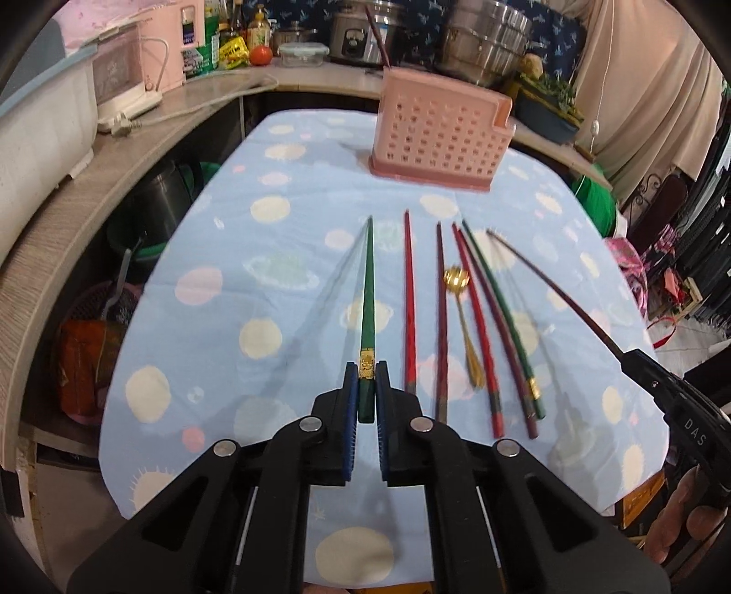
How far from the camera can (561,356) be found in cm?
23.6

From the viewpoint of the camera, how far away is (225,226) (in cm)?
26.7

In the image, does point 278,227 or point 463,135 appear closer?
point 278,227

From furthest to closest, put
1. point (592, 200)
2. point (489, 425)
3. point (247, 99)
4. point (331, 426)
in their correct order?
point (592, 200), point (247, 99), point (489, 425), point (331, 426)

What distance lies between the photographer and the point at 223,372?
0.612 ft

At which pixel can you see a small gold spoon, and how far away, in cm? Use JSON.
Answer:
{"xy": [465, 329], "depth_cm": 23.9}

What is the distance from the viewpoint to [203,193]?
29.6 centimetres

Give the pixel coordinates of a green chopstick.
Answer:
(368, 292)

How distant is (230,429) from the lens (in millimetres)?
165

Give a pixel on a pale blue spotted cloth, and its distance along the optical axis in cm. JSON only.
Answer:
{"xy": [219, 255], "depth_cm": 24.6}

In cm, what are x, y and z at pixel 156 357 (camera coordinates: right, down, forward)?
(-17.2, 5.0, 18.0)

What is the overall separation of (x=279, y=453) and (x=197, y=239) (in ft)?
0.875

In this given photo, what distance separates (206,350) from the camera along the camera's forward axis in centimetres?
19.3

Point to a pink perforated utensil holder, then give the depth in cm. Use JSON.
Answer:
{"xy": [438, 136], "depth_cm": 30.6}

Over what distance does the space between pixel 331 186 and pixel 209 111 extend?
26.4 centimetres

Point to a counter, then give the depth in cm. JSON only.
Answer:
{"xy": [319, 77], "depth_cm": 54.2}

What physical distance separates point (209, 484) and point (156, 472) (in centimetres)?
16.9

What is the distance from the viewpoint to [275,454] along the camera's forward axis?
0.193 feet

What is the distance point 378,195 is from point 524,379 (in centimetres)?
26.2

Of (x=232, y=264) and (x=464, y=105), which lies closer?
(x=232, y=264)

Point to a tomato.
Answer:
(261,55)

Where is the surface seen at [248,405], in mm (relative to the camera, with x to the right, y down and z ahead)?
(-84, 77, 177)

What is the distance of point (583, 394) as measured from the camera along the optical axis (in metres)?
0.213
